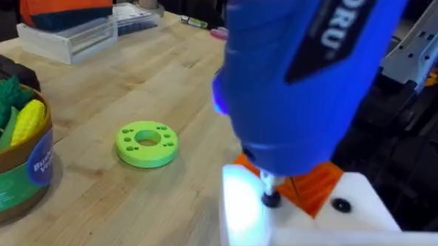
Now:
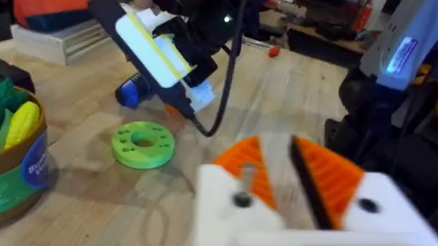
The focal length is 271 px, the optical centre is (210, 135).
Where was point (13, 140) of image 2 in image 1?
[18, 138]
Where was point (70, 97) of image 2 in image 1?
[74, 96]
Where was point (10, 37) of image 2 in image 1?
[16, 36]
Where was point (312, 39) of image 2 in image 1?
hidden
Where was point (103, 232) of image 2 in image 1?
[107, 230]
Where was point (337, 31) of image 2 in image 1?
hidden
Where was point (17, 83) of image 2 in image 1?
[23, 81]
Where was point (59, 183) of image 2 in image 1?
[64, 181]
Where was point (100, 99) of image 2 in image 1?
[104, 98]
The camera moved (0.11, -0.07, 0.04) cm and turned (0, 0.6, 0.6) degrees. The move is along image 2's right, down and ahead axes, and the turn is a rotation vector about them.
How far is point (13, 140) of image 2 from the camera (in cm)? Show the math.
In image 1: (18, 138)
Lens distortion: small
Without the rotation = (18, 138) rotated by (0, -0.6, -0.6) degrees = (14, 140)
Parallax in x = 14 - 13 = 1 px, too small to triangulate
Depth ≈ 25.0 cm
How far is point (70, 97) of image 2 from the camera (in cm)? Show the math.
In image 1: (74, 96)
Lens distortion: small
Without the rotation = (74, 96) rotated by (0, -0.6, -0.6) degrees = (70, 97)
Parallax in x = 70 - 70 = 0 px, too small to triangulate
Depth ≈ 46.8 cm
